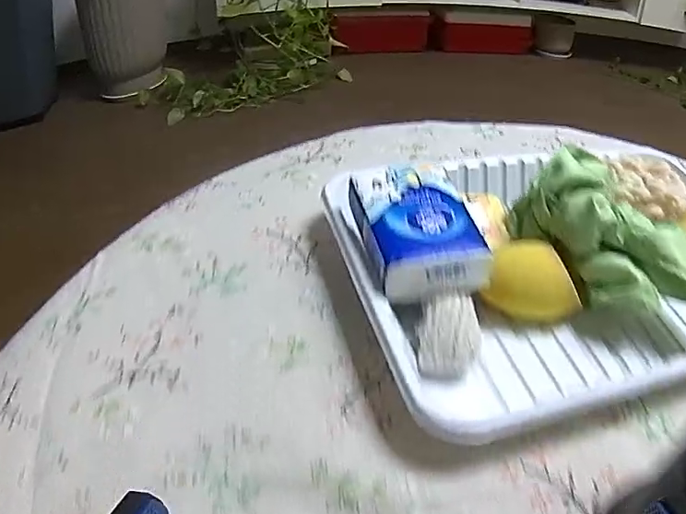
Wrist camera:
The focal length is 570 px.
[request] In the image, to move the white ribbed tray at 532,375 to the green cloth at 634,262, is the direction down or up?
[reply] Up.
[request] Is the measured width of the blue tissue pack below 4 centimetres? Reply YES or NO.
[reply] NO.
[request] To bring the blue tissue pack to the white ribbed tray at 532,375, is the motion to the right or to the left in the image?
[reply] Right.
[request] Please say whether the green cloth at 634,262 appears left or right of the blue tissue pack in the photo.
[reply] Right.
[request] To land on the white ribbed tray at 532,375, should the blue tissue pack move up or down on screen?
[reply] Down.
